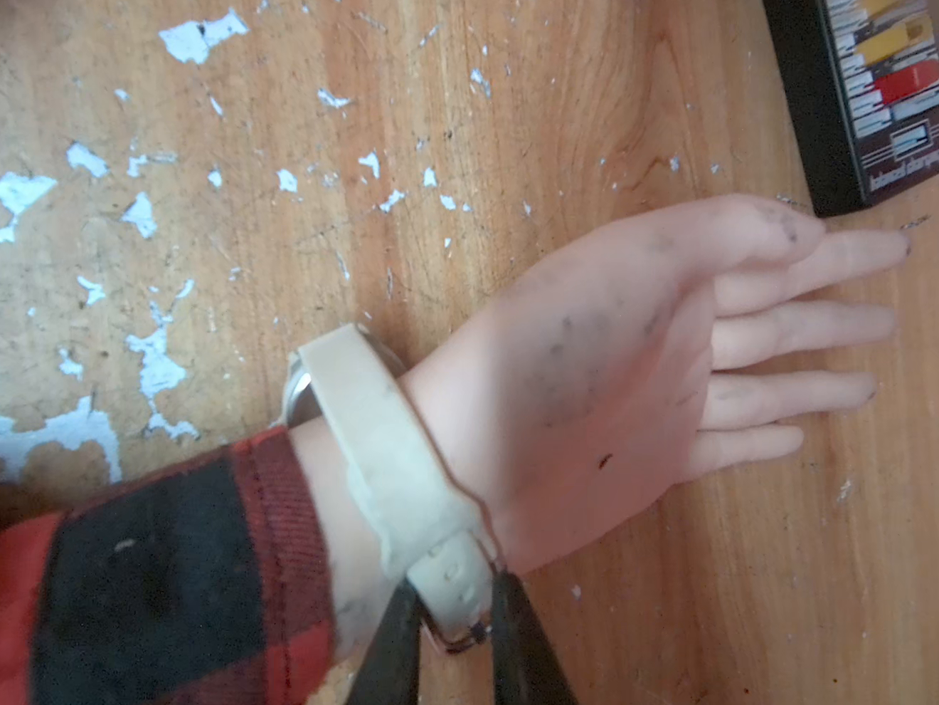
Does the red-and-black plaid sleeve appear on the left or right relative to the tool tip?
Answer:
left
